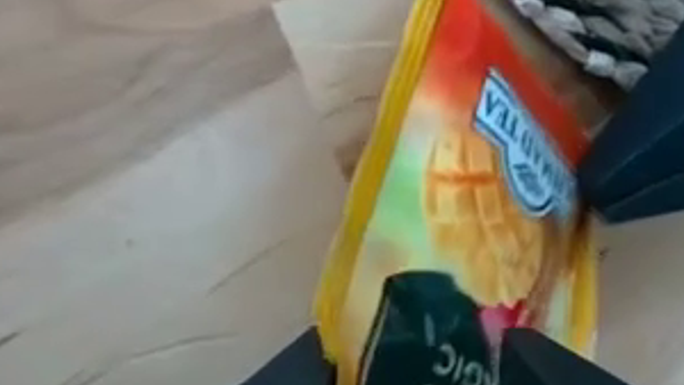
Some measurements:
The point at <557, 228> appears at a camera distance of 4.9 in.
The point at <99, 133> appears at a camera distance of 3.4 in.
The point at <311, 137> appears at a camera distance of 4.1 in.
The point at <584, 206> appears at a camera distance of 5.3 in.
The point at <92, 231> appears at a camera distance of 3.4 in.
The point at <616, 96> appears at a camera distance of 5.8 in.
